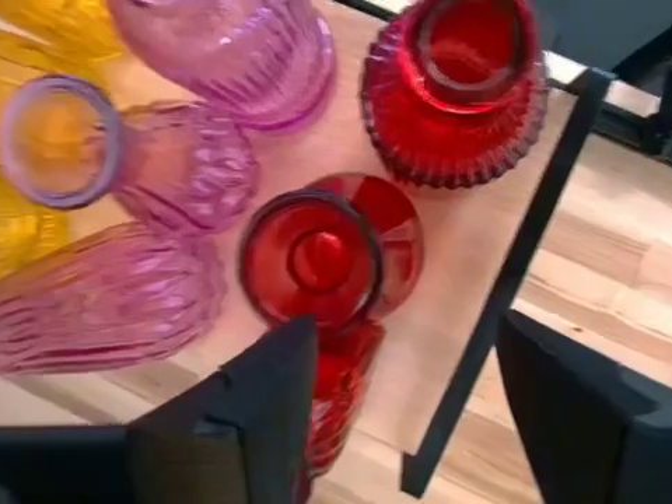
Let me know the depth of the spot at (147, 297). 7.9 inches
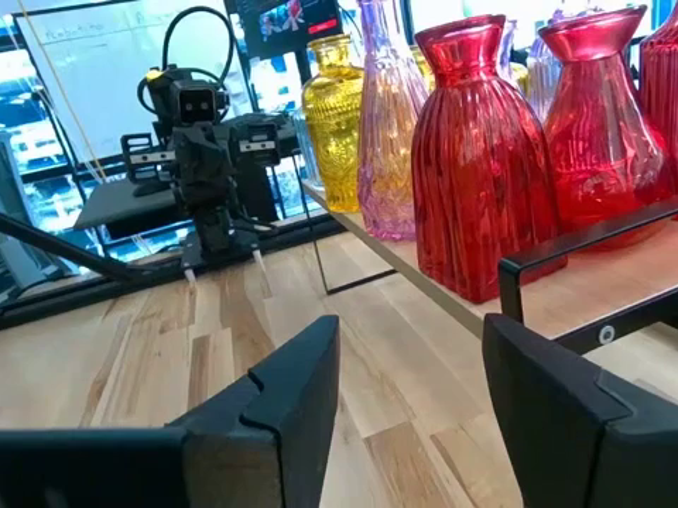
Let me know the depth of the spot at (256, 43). 59.2 inches
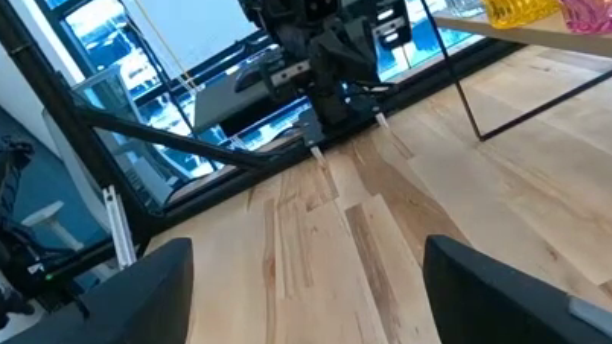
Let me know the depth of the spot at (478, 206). 17.6 inches
